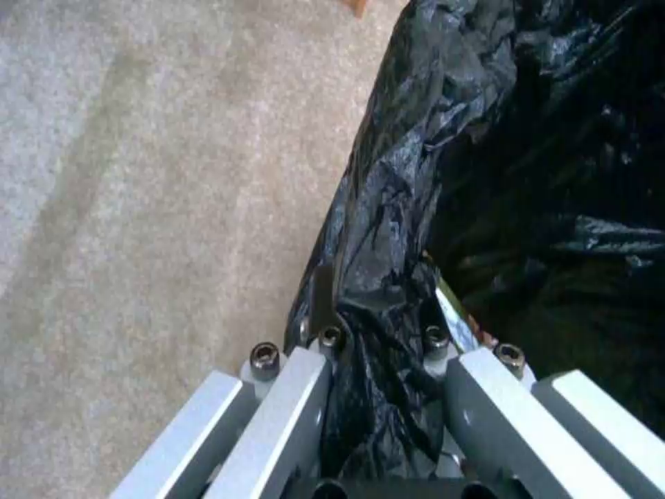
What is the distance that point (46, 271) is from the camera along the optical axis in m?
0.35

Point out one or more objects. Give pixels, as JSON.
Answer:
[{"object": "crinkled black bag", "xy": [540, 172]}]

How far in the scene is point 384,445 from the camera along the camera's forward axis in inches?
3.60

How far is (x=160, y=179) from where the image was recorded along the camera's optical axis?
40.9 centimetres

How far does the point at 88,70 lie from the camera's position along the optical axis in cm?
42.2

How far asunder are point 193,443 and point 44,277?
1.251ft

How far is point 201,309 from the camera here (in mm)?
378

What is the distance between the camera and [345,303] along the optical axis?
0.323 ft

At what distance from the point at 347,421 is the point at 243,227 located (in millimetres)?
350

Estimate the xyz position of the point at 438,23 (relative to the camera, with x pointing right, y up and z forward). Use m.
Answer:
(0.036, 0.060, 0.118)

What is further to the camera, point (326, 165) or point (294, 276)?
point (326, 165)

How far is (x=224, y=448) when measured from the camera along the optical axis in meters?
0.08

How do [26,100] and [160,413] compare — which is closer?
[160,413]

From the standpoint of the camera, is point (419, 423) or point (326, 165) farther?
point (326, 165)

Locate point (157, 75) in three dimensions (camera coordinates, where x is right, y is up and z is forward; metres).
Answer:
(-0.234, 0.176, 0.448)

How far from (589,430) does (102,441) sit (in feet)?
1.26

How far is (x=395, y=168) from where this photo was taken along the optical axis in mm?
106
